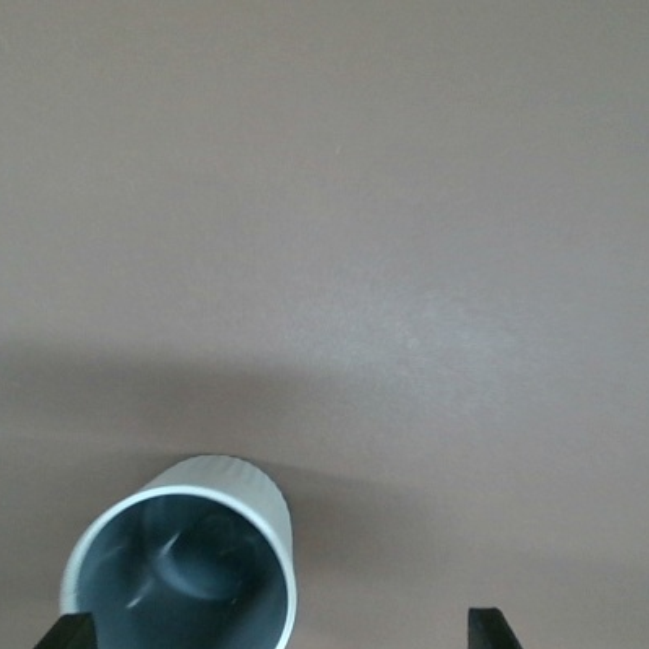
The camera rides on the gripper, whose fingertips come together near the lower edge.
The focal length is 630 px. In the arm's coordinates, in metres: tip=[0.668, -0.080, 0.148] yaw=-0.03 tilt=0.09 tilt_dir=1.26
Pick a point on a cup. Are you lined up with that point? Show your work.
Cup: at (181, 573)
Going straight down, the gripper lands at: (286, 573)
Error right in the picture ≈ -0.050 m
Error up in the picture ≈ -0.026 m
Picture right, in the arm's axes = (cos(yaw), sin(yaw)) = (cos(-0.03), sin(-0.03)) = (1.000, -0.030)
Picture up, in the arm's axes = (-sin(yaw), cos(yaw)) = (0.030, 1.000)
Move = error right × picture right + error up × picture up = -0.050 × (1.000, -0.030) + (-0.026) × (0.030, 1.000) = (-0.051, -0.024) m
Goal = tip + move = (0.668, -0.080) + (-0.051, -0.024) = (0.617, -0.104) m
Distance to move = √((-0.051)² + (-0.024)²) = 0.056 m
Lined up (within 0.02 m)? 0.056 ≥ 0.02, so no
